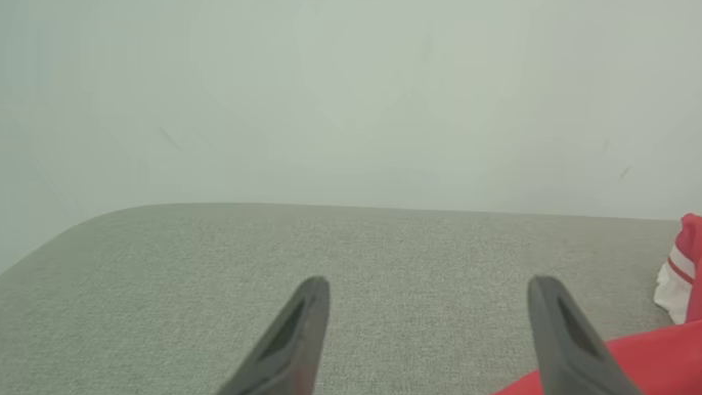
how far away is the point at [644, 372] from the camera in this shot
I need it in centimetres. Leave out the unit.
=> 19
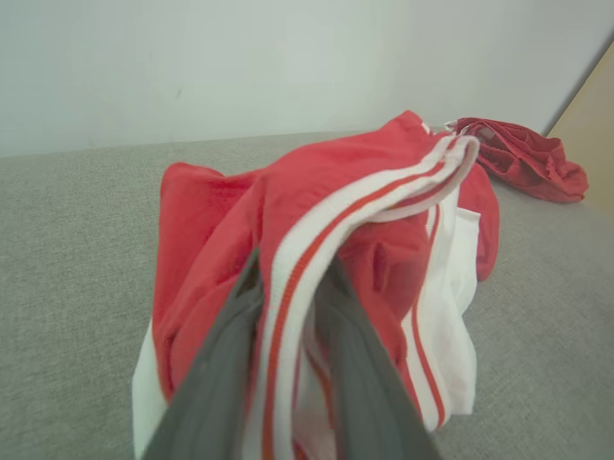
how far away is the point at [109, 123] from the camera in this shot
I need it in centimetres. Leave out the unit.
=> 39
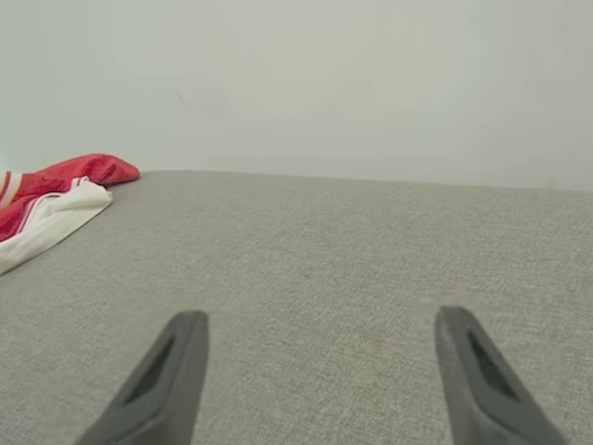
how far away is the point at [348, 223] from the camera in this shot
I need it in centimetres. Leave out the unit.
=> 37
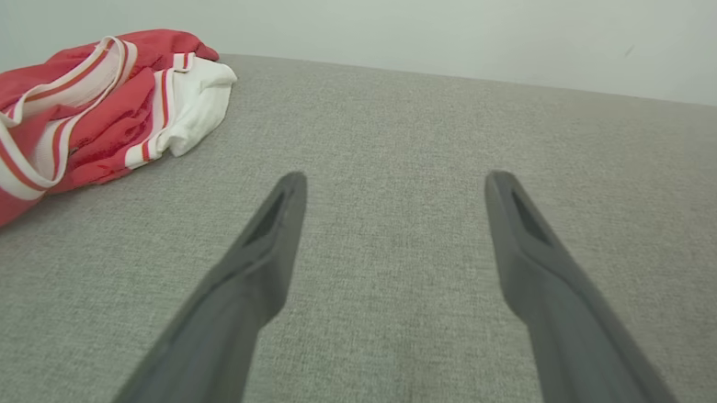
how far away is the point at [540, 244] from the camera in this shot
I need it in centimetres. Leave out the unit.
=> 8
